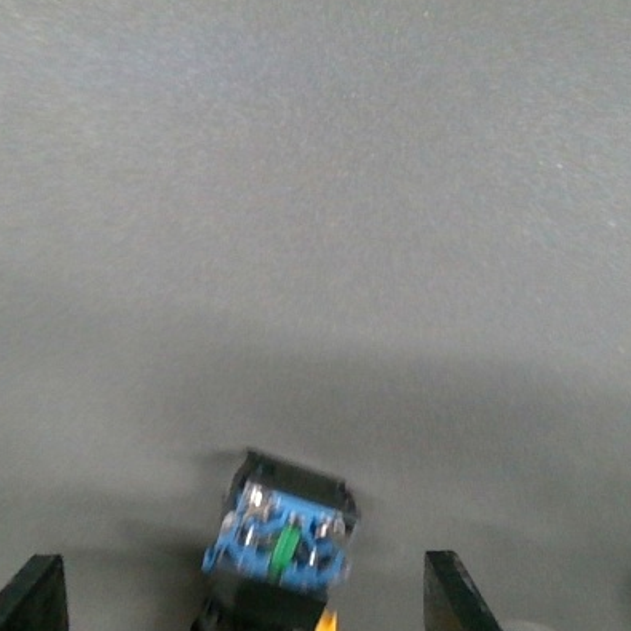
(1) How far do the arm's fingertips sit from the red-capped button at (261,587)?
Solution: 0.4 cm
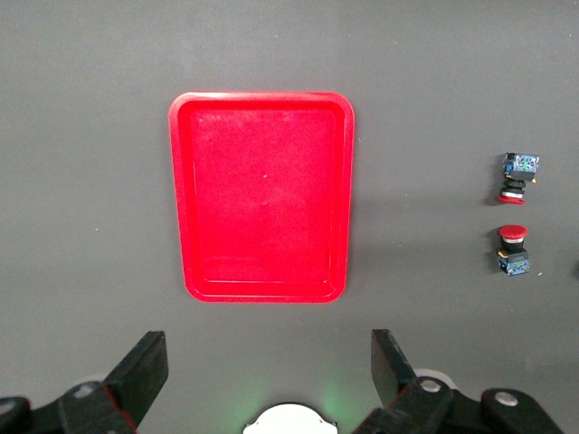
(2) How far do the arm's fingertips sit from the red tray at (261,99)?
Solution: 40.9 cm
